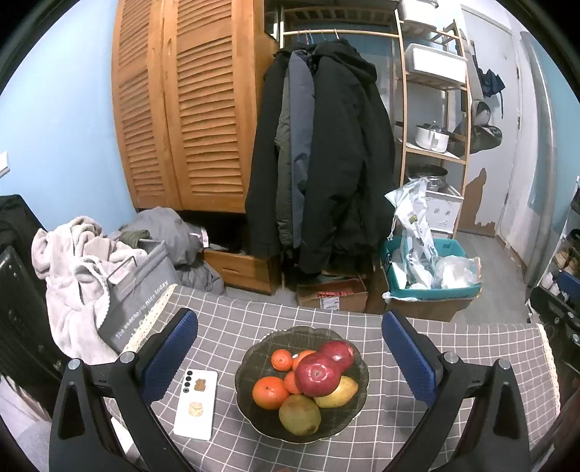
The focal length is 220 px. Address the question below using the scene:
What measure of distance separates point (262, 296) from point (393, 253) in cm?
62.0

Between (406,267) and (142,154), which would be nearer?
(406,267)

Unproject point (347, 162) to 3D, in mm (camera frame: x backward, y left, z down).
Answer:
(-559, -160, -222)

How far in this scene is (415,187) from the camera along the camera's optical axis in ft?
1.959

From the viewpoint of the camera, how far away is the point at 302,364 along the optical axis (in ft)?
0.975

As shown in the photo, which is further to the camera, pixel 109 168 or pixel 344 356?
pixel 109 168

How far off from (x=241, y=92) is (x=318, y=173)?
1.193 ft

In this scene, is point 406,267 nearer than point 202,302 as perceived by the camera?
No

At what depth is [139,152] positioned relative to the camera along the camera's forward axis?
778mm

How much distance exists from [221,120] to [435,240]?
0.909m

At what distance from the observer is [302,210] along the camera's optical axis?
2.111 ft

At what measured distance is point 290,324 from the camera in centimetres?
47.7

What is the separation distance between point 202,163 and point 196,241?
1.043 feet

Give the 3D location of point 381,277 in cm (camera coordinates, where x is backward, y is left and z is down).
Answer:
(-70.6, -31.5, 10.9)

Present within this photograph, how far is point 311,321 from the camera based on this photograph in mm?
479

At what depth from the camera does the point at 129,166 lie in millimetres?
837

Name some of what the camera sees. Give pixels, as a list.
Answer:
- tabletop (471, 341)

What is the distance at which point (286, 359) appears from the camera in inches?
15.09
